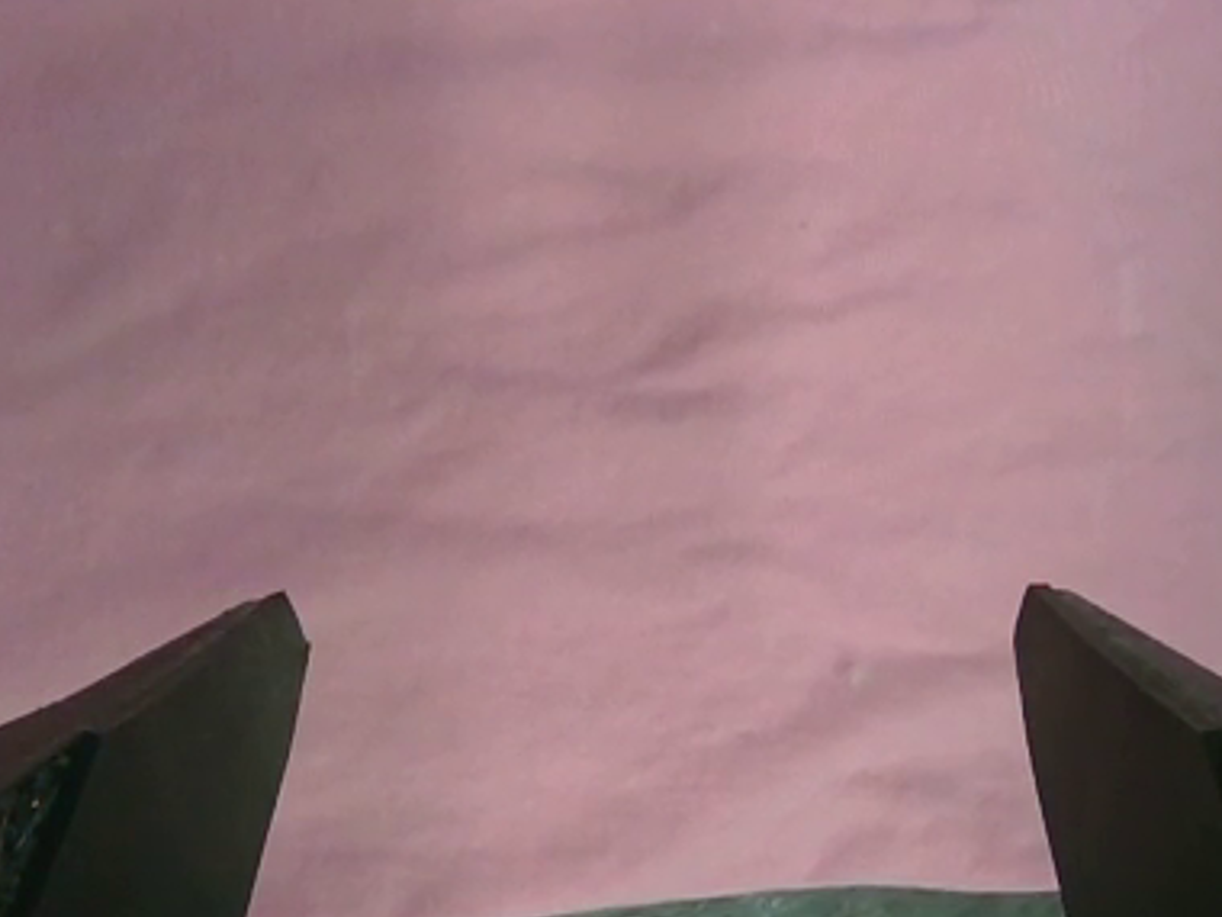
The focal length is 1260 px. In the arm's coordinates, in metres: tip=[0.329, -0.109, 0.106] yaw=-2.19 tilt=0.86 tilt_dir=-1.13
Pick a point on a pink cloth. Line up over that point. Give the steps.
Pink cloth: at (660, 194)
Where the gripper would land: (404, 500)
Gap right in the image ≈ 0.052 m
Gap up in the image ≈ 0.056 m
Image right, in the arm's axes = (cos(yaw), sin(yaw)) = (cos(-2.19), sin(-2.19)) = (-0.580, -0.814)
Image up, in the arm's axes = (-sin(yaw), cos(yaw)) = (0.814, -0.580)
Move = gap right × image right + gap up × image up = 0.052 × (-0.580, -0.814) + 0.056 × (0.814, -0.580) = (0.015, -0.075) m
Target = tip + move = (0.329, -0.109) + (0.015, -0.075) = (0.344, -0.184) m
Distance to move = √(0.015² + (-0.075)²) = 0.076 m
Lined up to begin with (within 0.02 m)? 0.076 ≥ 0.02, so no
